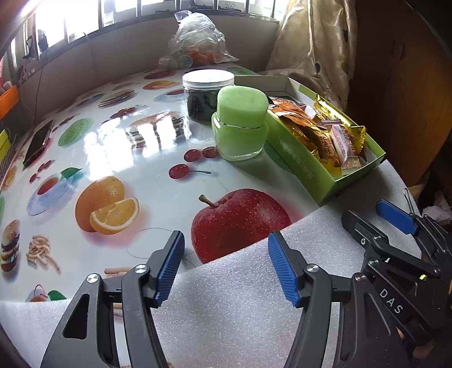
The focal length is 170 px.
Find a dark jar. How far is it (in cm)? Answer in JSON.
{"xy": [202, 93], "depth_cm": 18.8}
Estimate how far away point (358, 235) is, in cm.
10.8
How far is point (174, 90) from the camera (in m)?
0.303
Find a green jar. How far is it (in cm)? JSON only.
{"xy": [240, 124], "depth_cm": 14.5}
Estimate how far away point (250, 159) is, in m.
0.183
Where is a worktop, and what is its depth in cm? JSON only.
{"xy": [113, 147], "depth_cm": 19.1}
